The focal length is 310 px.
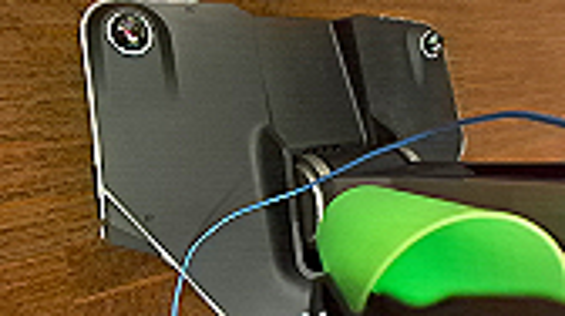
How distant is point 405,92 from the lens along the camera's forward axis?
574 mm

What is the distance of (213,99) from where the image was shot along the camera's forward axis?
16.53 inches

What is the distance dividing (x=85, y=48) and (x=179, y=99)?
12.0 centimetres

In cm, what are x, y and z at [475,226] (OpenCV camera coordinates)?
(9.1, 3.2, 14.4)

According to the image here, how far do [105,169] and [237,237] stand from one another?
178mm

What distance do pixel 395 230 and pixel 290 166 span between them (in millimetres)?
275

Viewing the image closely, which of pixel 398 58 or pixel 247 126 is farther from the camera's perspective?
pixel 398 58

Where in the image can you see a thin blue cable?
[253,206]

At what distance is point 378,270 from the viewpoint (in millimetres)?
108

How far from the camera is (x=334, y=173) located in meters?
0.335

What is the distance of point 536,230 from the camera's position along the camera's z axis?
0.117m

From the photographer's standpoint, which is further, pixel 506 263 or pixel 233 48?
pixel 233 48

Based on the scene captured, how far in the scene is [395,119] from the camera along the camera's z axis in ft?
1.815

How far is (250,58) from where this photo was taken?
1.475 feet

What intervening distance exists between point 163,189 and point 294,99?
0.253 meters

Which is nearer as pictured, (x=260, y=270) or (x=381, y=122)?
(x=260, y=270)

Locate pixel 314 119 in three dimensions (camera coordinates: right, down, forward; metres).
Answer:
(0.054, -0.066, 0.518)

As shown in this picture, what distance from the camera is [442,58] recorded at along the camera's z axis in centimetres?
62.8

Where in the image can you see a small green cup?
[422,243]
